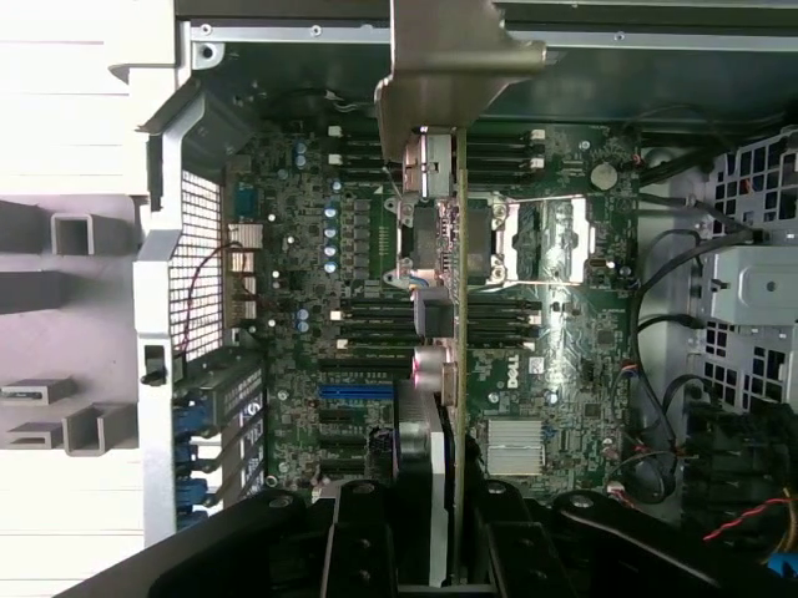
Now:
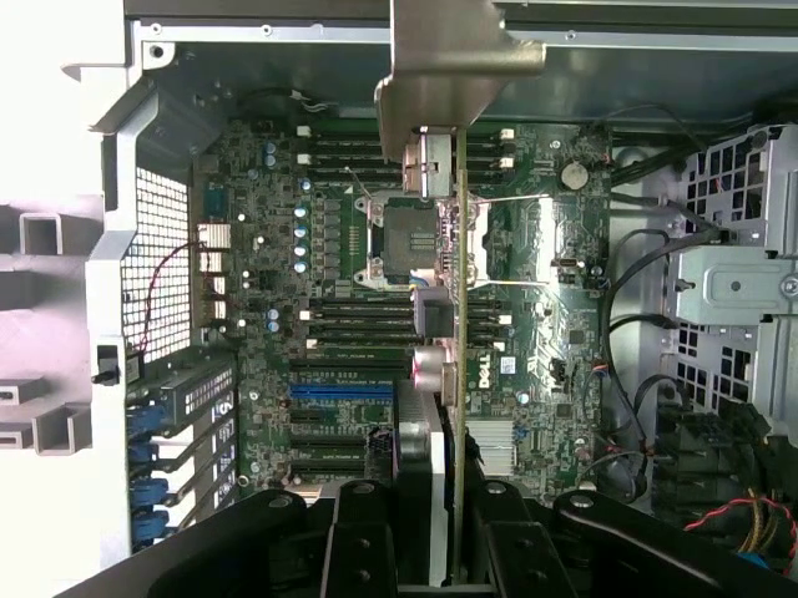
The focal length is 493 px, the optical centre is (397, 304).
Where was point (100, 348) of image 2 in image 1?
[147, 348]
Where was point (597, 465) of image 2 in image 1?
[625, 465]
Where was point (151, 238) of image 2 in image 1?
[193, 239]
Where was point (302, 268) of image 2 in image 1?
[332, 268]
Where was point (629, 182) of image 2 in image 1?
[656, 182]
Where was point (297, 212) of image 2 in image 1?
[327, 212]
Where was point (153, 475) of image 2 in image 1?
[193, 475]
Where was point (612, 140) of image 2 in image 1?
[641, 140]
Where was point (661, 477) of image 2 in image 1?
[693, 477]
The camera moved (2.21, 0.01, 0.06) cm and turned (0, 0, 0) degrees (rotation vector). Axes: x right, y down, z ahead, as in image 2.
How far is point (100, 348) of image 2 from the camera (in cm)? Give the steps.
In image 1: (147, 348)
Lens distortion: small
Corrected for the turn = (147, 348) rotated by (0, 0, 0) degrees = (147, 348)
Disparity in x = 147 - 100 = 47 px
Pixels from centre = 147 - 397 = -250 px
Depth = (focal length · move right - pixels from centre · move ahead) / disparity = (493 · 2.21 - (-250) · 0.06) / 47 = (1089.53 - (-15)) / 47 = 1104.53 / 47 = 23.5 cm
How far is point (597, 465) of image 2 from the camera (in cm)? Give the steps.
In image 1: (625, 465)
Lens distortion: small
Corrected for the turn = (625, 465) rotated by (0, 0, 0) degrees = (625, 465)
Disparity in x = 625 - 597 = 28 px
Pixels from centre = 625 - 397 = 228 px
Depth = (focal length · move right - pixels from centre · move ahead) / disparity = (493 · 2.21 - 228 · 0.06) / 28 = (1089.53 - 13.68) / 28 = 1075.85 / 28 = 38.4 cm
